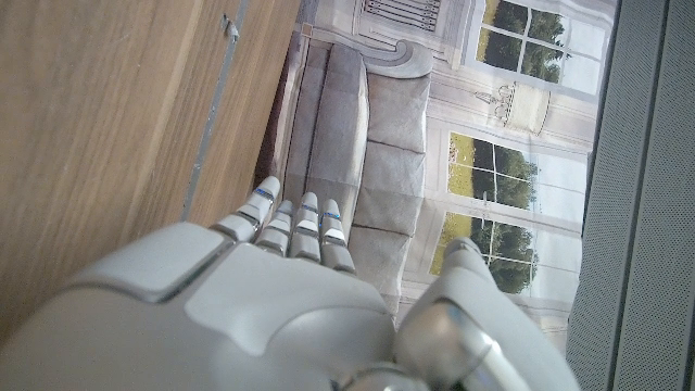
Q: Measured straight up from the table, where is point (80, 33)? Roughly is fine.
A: about 0 cm
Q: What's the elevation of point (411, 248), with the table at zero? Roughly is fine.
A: about 40 cm
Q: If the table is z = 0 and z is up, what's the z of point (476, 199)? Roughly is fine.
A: about 52 cm
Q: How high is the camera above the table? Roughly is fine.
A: about 14 cm
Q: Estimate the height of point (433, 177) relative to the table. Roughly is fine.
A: about 40 cm
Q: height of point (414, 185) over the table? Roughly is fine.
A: about 35 cm
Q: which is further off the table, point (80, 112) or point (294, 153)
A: point (294, 153)
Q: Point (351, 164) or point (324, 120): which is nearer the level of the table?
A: point (324, 120)
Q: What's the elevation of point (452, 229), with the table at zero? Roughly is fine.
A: about 47 cm
